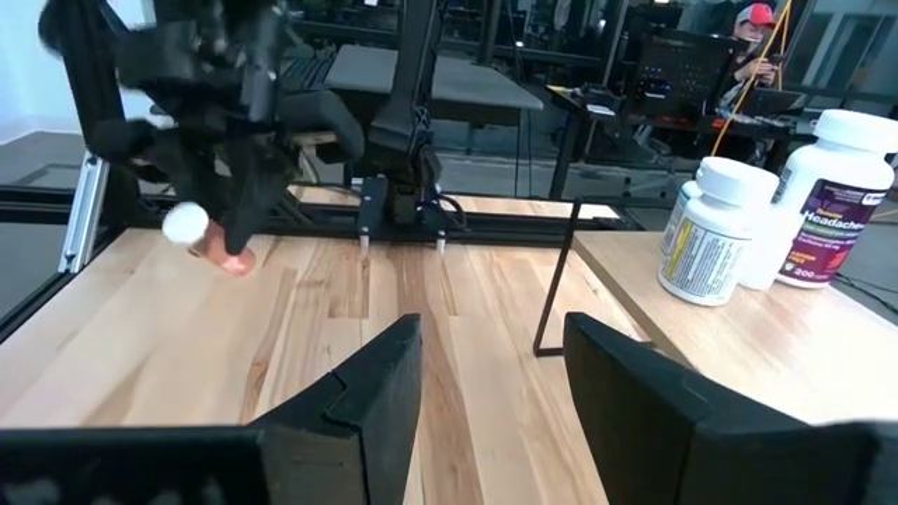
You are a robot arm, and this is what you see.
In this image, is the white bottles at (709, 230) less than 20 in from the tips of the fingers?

Yes.

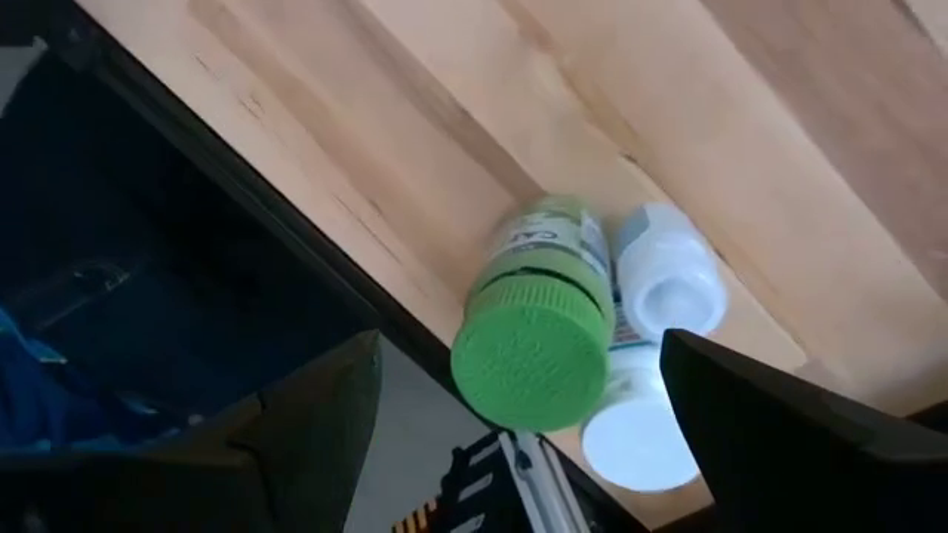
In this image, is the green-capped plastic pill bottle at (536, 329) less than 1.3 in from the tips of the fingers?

Yes.

